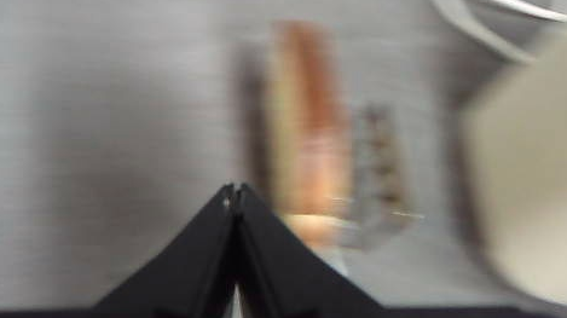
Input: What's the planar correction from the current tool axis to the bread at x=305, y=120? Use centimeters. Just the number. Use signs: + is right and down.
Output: (+3.0, +2.6)
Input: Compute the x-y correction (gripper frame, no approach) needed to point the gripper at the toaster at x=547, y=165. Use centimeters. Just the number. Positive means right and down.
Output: (+17.4, +7.6)
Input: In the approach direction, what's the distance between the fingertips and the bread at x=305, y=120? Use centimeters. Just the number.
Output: 11.8
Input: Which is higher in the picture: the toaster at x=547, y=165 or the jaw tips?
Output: the toaster at x=547, y=165
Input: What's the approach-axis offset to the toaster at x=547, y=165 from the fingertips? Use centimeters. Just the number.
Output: 17.0
